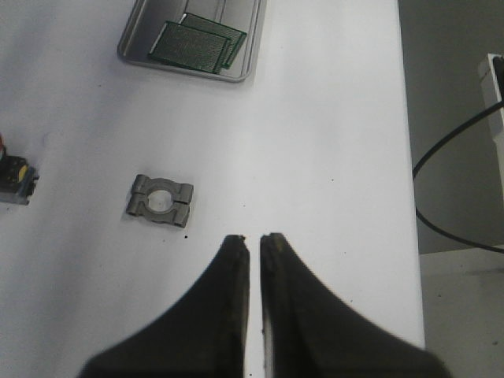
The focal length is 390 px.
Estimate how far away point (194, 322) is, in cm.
7.0
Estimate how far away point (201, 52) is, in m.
0.442
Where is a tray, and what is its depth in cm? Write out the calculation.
Location: (242, 15)
Opposite edges: (128, 20), (258, 43)
Size in the image = √((258 − 128)² + (43 − 20)²) = 132 px
Actual size ≈ 15.2 cm
Distance = focal length × actual size / size in the image = 390 × 15.2 / 132 = 44.9 cm
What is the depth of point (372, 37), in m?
0.486
